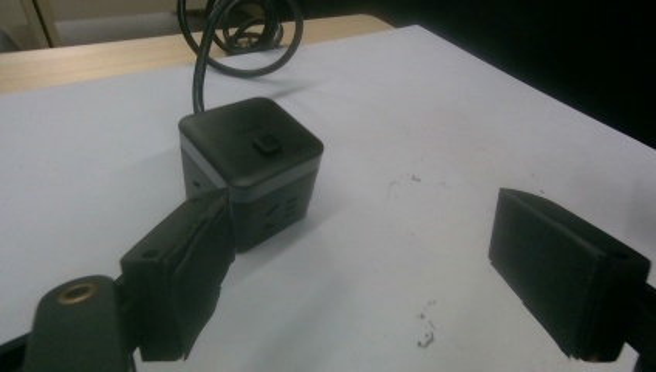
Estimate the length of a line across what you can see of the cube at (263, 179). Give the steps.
Actual size ~ 8.3 cm
Edge pixels: (202, 113), (300, 219)
Apparent size = sqrt((300 - 202)**2 + (219 - 113)**2) = 144 px
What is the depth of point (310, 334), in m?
0.168
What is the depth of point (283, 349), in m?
0.160
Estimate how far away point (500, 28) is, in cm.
59.1
